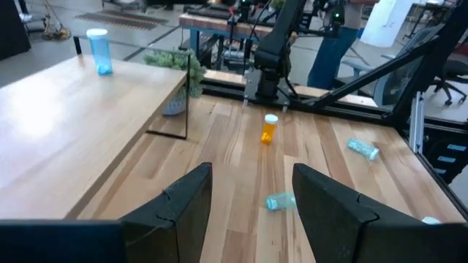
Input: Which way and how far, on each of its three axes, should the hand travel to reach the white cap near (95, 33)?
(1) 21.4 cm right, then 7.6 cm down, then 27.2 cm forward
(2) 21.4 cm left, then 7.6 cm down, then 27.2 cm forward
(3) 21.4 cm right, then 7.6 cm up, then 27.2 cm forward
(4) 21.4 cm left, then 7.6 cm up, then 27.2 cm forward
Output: 4
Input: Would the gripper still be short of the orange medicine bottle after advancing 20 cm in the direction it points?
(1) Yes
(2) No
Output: 1
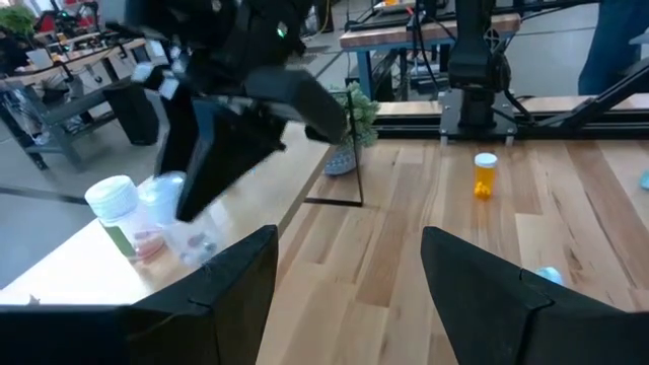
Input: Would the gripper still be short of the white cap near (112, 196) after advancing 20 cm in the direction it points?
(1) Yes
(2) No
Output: 2
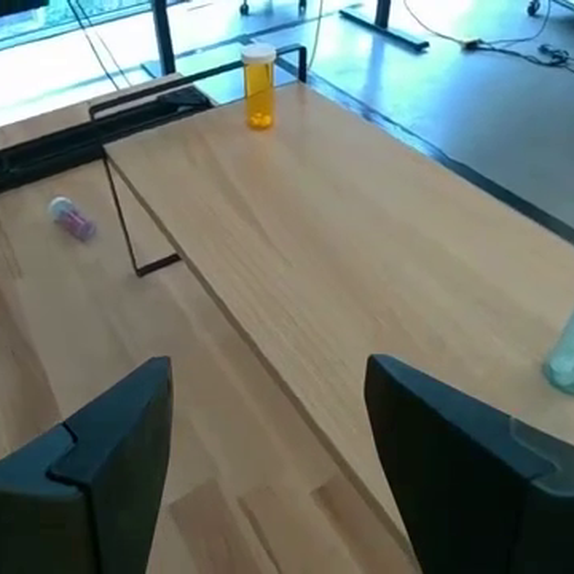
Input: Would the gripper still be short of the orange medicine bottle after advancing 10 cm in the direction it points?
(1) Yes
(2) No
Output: 1
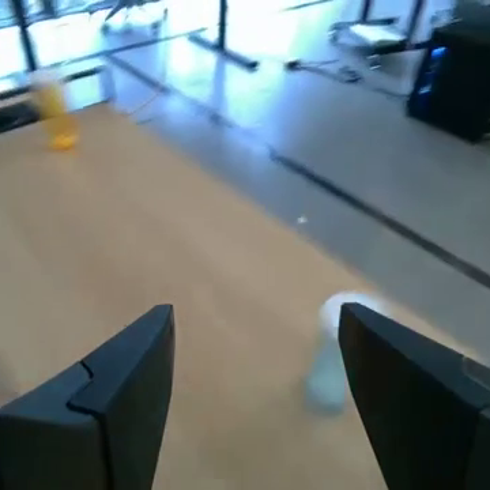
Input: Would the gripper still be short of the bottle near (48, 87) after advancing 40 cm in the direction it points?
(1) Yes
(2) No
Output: 2
